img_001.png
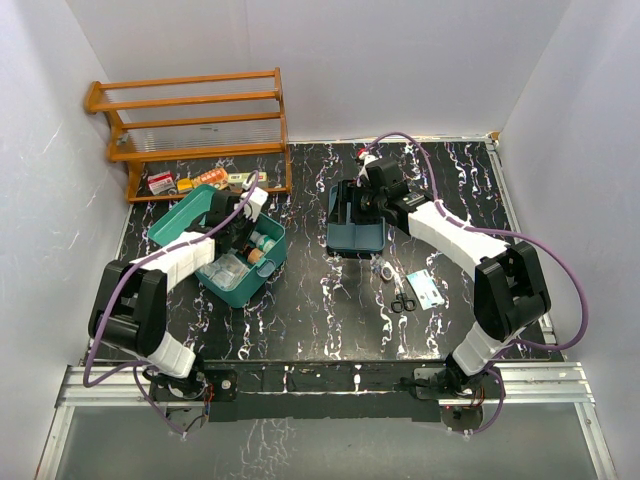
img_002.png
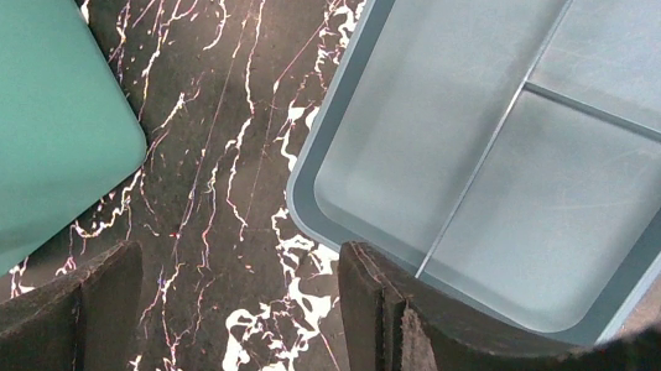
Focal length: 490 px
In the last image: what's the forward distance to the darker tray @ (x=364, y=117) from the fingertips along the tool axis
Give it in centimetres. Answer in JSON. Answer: {"value_cm": 11.2}
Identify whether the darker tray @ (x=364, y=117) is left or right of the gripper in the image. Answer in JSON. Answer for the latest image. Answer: {"value": "right"}
